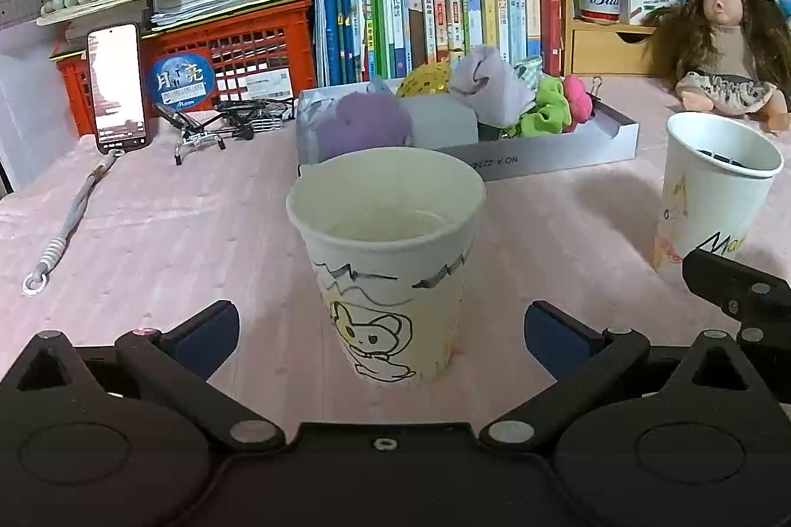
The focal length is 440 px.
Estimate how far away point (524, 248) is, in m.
0.270
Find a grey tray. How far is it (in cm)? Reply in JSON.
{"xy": [559, 162], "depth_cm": 34.7}
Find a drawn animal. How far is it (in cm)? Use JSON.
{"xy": [375, 338], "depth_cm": 16.9}
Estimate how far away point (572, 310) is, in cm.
21.9
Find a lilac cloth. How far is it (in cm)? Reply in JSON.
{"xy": [491, 86], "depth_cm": 34.2}
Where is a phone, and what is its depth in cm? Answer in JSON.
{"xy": [117, 89], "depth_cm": 47.4}
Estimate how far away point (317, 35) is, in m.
0.558
